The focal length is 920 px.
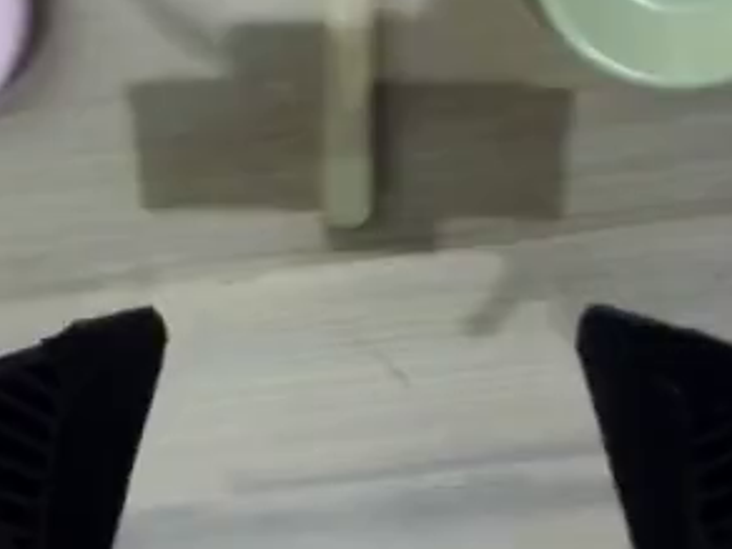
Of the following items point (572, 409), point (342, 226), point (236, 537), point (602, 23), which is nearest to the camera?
point (602, 23)

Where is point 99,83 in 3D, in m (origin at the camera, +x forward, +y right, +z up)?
(0.242, -0.071, 0.051)

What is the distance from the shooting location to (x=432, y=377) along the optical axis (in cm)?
29.1

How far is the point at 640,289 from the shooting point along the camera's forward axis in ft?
0.886

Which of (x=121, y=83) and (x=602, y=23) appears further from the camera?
(x=121, y=83)

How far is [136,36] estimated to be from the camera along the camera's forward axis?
23.5 centimetres

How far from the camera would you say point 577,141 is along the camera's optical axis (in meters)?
0.246

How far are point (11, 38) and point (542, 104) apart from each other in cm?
13.5

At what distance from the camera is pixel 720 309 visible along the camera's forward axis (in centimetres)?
27.3

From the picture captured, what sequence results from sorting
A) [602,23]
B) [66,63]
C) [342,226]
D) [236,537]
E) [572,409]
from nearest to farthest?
[602,23], [66,63], [342,226], [572,409], [236,537]

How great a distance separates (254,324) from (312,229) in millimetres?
39

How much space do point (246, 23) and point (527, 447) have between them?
0.165 meters

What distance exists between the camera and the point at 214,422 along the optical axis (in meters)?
0.306

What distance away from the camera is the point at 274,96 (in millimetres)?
242

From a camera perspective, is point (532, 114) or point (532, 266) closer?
point (532, 114)

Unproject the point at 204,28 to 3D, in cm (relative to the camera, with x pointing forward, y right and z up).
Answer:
(23.3, -4.1, 6.3)

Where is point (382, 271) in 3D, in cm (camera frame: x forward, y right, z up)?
(27.1, 0.5, 0.1)

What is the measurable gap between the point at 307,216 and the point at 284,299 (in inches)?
1.17

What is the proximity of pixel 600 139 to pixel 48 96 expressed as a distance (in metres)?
0.148

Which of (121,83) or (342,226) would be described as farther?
(342,226)

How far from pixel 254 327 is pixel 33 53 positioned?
3.98 inches

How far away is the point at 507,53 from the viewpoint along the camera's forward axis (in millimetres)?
233

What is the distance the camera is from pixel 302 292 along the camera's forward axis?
27.6cm
